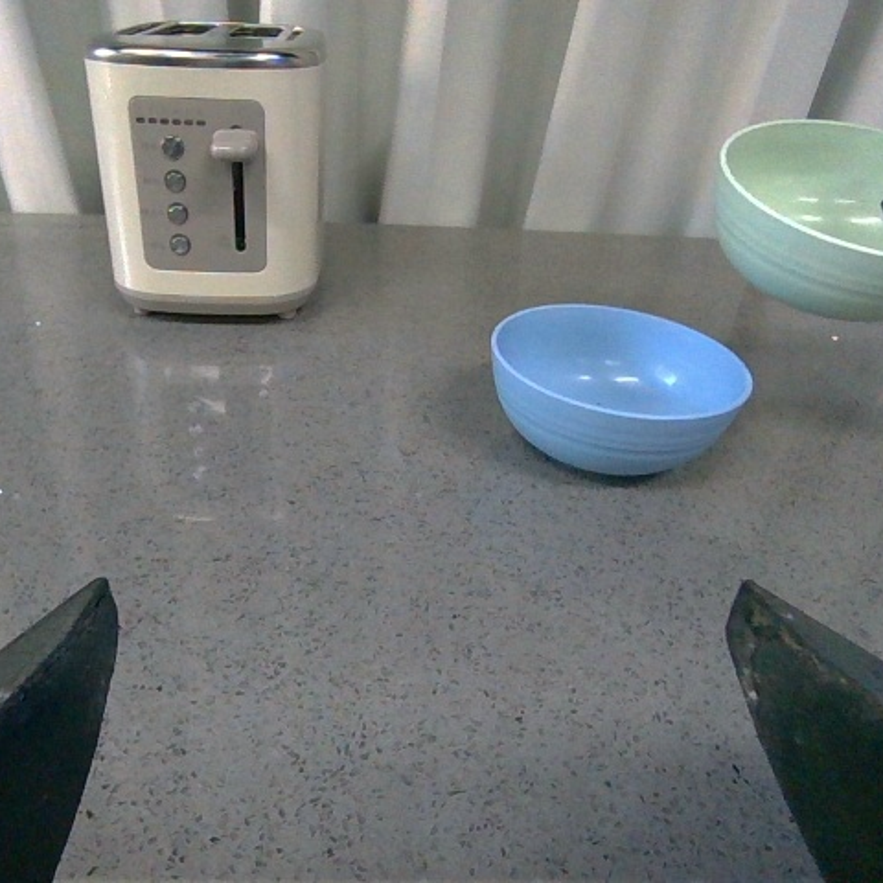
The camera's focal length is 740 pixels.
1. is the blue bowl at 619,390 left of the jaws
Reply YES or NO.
NO.
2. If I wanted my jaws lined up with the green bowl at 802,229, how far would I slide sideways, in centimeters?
Best guess: 20.8 centimeters to the right.
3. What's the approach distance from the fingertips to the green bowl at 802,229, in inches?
Still 10.8 inches.
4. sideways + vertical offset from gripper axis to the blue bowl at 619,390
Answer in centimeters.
It's 15.5 centimeters to the right and 11.9 centimeters down in the gripper's frame.
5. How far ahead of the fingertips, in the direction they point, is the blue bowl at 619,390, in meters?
0.322 meters forward.
